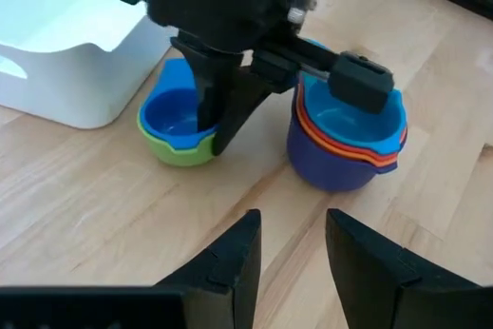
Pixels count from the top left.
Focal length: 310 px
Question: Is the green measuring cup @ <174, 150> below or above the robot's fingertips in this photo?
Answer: above

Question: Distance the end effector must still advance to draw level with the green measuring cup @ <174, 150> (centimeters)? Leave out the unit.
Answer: 10.6

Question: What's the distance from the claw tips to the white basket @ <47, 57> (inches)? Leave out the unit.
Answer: 7.3

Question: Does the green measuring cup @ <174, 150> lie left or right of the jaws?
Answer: left

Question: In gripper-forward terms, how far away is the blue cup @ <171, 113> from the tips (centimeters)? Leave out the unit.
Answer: 15.5

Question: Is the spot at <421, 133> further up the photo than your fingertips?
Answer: yes

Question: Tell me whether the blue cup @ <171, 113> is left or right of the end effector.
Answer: left

